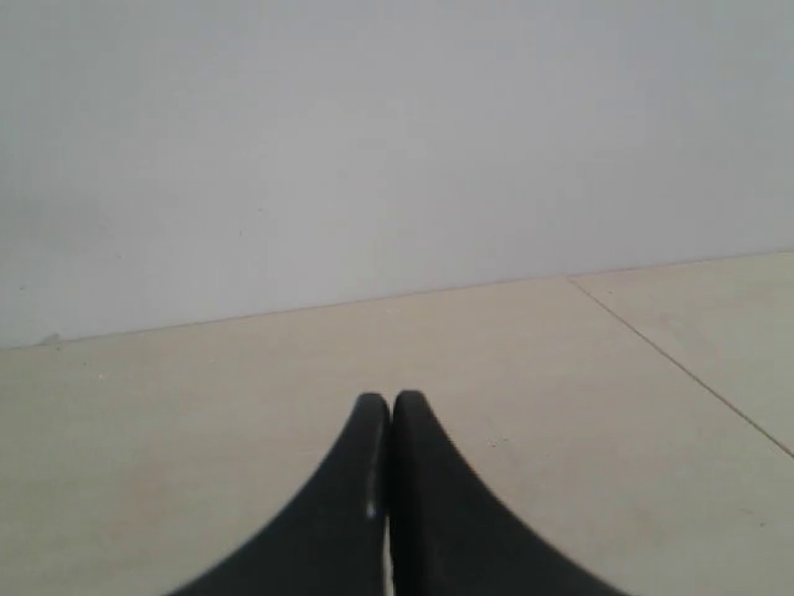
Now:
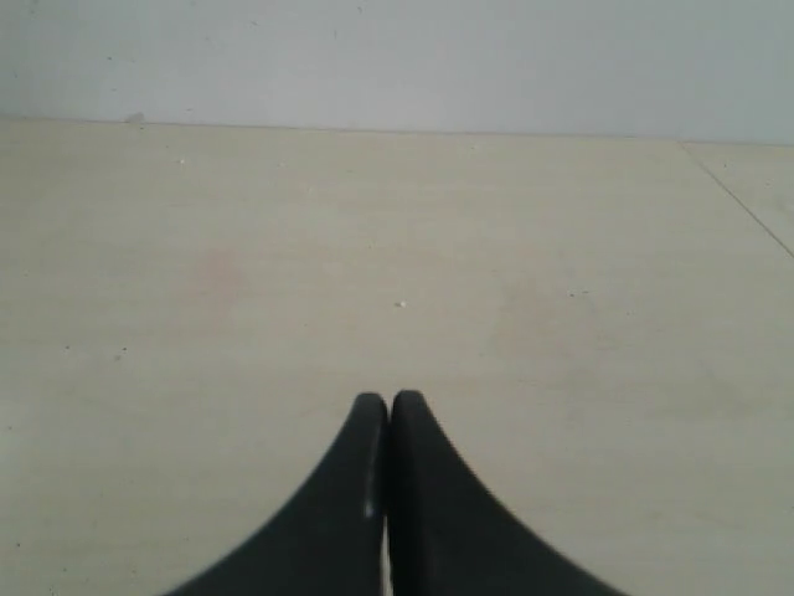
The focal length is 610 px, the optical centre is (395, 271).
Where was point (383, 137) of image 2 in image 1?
[301, 314]
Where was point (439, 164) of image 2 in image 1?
[357, 332]
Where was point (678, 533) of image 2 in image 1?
out of view
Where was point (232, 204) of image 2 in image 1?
[155, 411]
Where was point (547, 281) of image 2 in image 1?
[472, 434]
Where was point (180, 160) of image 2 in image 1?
[100, 374]
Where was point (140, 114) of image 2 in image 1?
[57, 334]
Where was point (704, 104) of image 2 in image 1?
[581, 241]
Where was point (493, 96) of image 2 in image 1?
[396, 262]
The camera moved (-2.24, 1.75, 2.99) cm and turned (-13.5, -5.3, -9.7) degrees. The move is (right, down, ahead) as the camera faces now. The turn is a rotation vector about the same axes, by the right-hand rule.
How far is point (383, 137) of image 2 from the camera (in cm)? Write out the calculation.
Match in image 1: (301, 314)
Lens distortion: small
Without the rotation = (301, 314) rotated by (13.5, 5.3, 9.7) degrees = (364, 158)
Disparity in y = 158 - 137 = 21 px
Pixels from centre = 158 - 271 = -113 px
Depth = (focal length * move down - pixels from centre * move ahead) / disparity = (610 * 1.75 - (-113) * 2.99) / 21 = (1067.5 - (-337.87)) / 21 = 1405.37 / 21 = 66.9 cm
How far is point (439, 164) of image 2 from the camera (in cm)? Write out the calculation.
Match in image 1: (357, 332)
Lens distortion: small
Without the rotation = (357, 332) rotated by (13.5, 5.3, 9.7) degrees = (416, 186)
Disparity in x = 416 - 439 = -23 px
Pixels from centre = 416 - 395 = 21 px
Depth = (focal length * move right - pixels from centre * move ahead) / disparity = (610 * (-2.24) - 21 * 2.99) / (-23) = (-1366.4 - 62.79) / (-23) = -1429.19 / (-23) = 62.1 cm
